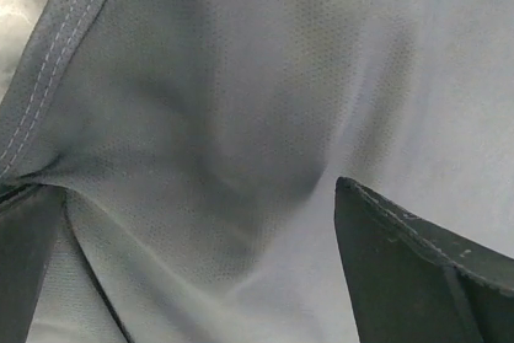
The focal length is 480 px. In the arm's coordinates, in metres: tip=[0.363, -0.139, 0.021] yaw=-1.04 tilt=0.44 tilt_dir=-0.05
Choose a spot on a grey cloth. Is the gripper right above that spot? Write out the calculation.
Grey cloth: pixel (371, 5)
Where the gripper would land: (190, 174)
Gap right in the image ≈ 0.053 m
Gap up in the image ≈ 0.052 m
Image right, in the arm's axes = (cos(yaw), sin(yaw)) = (cos(-1.04), sin(-1.04)) = (0.506, -0.862)
Image up, in the arm's axes = (-sin(yaw), cos(yaw)) = (0.862, 0.506)
Move = gap right × image right + gap up × image up = 0.053 × (0.506, -0.862) + 0.052 × (0.862, 0.506) = (0.072, -0.019) m
Target = tip + move = (0.363, -0.139) + (0.072, -0.019) = (0.435, -0.158) m
Distance to move = √(0.072² + (-0.019)²) = 0.074 m
Lined up (within 0.02 m)? 0.074 ≥ 0.02, so no
